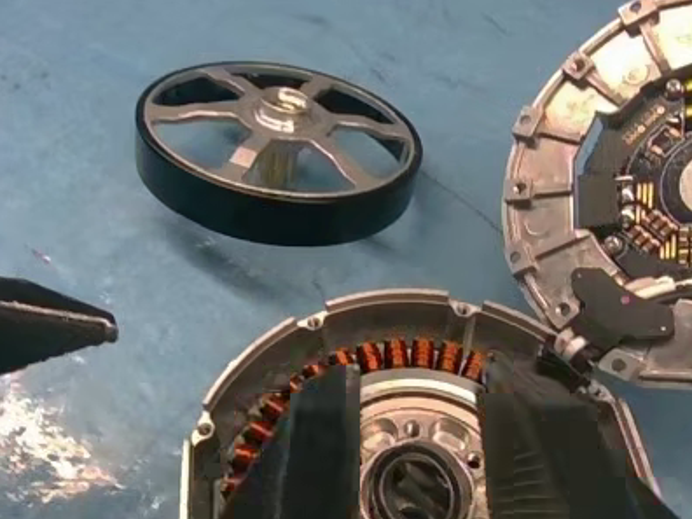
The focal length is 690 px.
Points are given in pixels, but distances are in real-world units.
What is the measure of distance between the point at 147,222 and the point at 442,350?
0.11m

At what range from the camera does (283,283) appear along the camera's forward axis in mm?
209

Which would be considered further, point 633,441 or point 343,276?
point 343,276

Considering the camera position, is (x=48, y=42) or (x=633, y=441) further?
(x=48, y=42)

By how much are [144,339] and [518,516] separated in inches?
5.56

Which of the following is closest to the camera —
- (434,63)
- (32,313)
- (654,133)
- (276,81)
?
(32,313)

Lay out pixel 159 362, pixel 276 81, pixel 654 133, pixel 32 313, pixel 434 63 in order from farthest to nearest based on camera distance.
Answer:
1. pixel 434 63
2. pixel 276 81
3. pixel 159 362
4. pixel 654 133
5. pixel 32 313

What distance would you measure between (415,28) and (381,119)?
70 millimetres

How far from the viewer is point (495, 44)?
0.925ft

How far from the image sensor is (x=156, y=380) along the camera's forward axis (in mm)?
188

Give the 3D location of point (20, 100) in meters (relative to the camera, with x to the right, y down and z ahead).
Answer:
(-0.124, -0.060, 0.263)

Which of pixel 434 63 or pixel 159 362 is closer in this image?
pixel 159 362

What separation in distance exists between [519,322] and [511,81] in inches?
5.44

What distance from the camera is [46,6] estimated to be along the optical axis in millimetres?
302

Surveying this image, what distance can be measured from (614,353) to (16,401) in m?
0.15

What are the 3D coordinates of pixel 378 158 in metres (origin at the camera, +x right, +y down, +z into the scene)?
(0.011, -0.035, 0.242)

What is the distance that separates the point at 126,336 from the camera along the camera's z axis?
19.7cm

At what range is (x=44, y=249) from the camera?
21.7cm

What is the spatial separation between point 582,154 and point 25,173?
0.596ft

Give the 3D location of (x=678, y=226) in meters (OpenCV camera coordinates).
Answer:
(0.074, -0.007, 0.154)

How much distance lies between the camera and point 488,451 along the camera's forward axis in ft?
0.30

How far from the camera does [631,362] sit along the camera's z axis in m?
0.14

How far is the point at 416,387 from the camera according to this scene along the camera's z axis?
15.3 cm
